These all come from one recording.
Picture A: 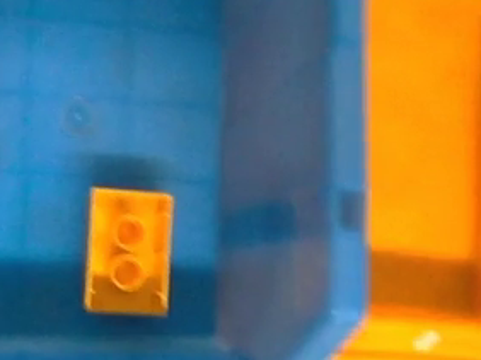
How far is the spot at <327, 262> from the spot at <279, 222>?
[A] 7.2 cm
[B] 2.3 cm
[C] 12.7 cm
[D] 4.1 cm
D
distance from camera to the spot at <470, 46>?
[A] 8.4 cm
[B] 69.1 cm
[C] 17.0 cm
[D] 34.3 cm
D
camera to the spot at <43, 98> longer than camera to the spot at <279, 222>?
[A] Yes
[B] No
A
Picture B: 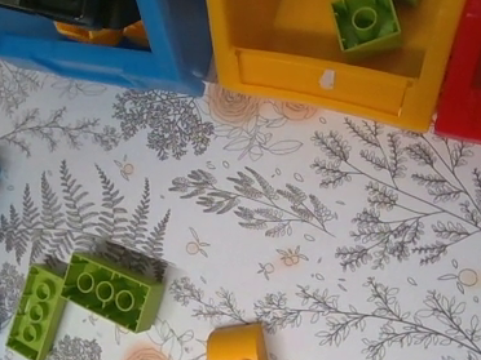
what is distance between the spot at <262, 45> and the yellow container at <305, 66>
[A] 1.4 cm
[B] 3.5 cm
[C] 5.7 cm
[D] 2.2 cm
C
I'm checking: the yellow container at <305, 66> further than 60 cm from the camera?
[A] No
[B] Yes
A
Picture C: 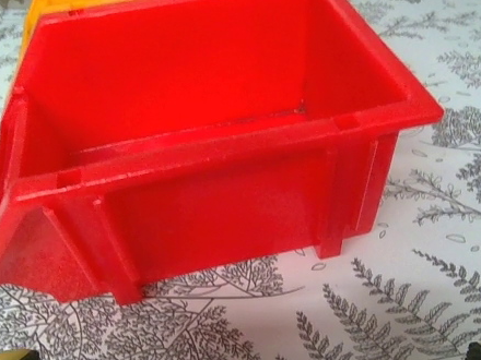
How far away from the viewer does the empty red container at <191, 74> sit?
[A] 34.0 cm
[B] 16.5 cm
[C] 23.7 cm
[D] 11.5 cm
C
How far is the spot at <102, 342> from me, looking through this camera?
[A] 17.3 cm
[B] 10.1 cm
A
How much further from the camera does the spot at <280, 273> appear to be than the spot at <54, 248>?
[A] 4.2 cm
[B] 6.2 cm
A
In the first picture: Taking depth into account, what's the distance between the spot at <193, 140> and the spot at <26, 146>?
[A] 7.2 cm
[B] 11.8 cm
A
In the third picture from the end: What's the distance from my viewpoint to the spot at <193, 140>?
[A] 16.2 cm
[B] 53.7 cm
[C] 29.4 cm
C
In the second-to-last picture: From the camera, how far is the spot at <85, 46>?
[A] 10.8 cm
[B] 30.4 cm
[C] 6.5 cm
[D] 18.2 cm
B
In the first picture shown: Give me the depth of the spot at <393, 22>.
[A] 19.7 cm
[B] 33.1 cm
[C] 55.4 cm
B
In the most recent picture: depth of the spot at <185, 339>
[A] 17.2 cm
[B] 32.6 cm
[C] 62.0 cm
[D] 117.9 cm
A
